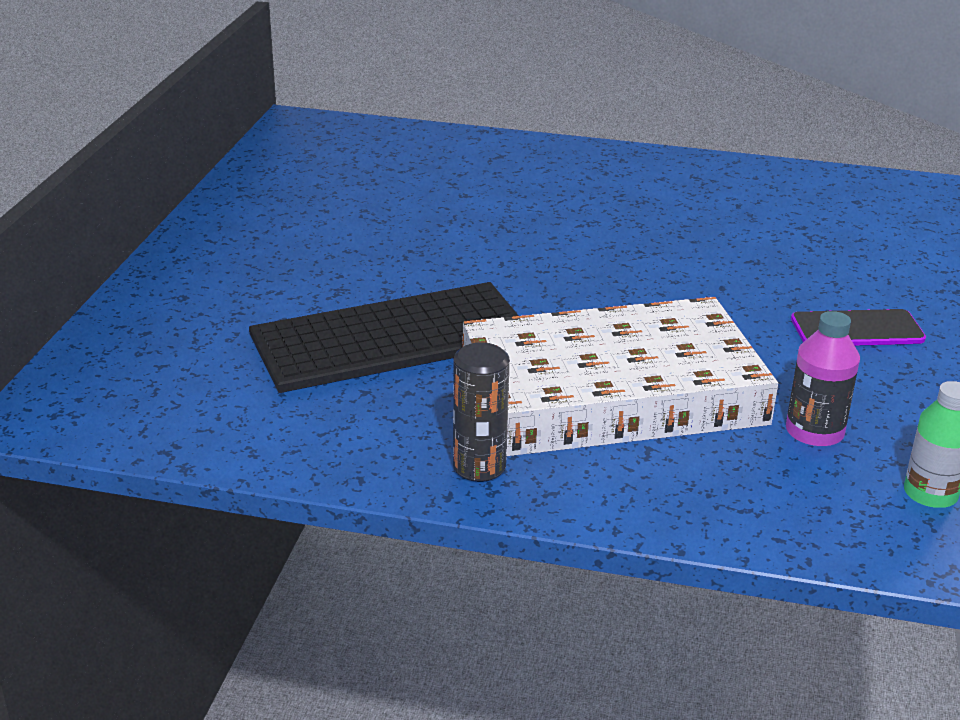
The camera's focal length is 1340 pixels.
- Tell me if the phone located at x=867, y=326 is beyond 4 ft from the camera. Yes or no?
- yes
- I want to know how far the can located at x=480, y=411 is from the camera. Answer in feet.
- Around 4.2 ft.
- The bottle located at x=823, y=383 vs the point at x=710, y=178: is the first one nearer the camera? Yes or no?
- yes
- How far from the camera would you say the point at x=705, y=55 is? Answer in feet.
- Its depth is about 16.1 ft.
